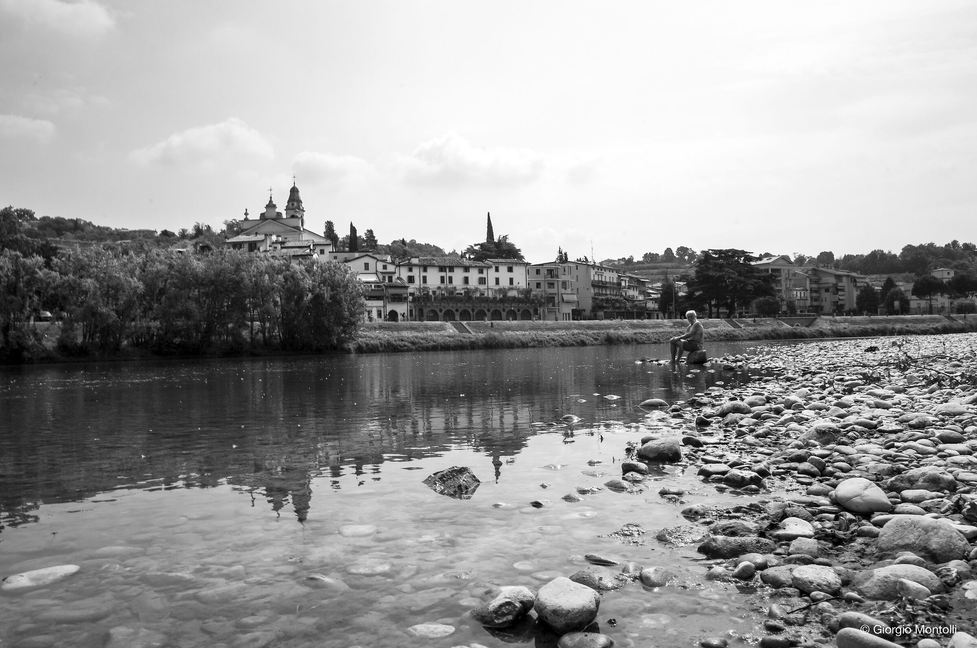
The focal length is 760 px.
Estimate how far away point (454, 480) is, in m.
2.390
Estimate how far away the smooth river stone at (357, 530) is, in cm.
194.0
